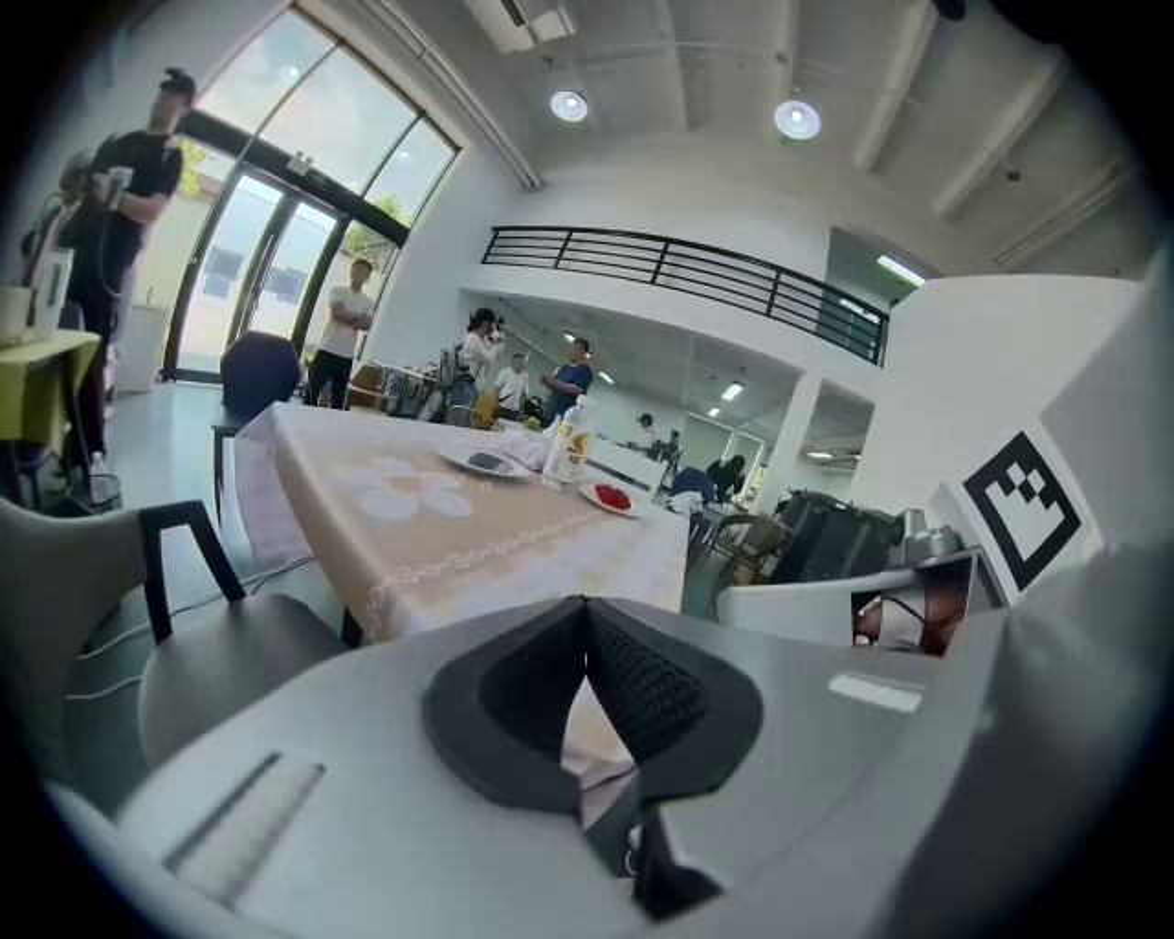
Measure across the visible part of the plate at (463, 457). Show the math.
Physical size ≈ 16.6 cm
Opposite edges: (438, 453), (526, 471)
Size in the image = √((526 − 438)² + (471 − 453)²) = 90 px
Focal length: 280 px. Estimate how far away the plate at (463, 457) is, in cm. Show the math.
Distance = focal length × physical size ÷ size in the image = 280 × 16.6 ÷ 90 = 51.6 cm
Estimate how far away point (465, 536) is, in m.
0.260
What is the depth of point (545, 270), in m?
3.685
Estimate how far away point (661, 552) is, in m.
0.419
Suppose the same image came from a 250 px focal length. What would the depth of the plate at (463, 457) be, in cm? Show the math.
Distance = focal length × physical size ÷ size in the image = 250 × 16.6 ÷ 90 = 46.1 cm
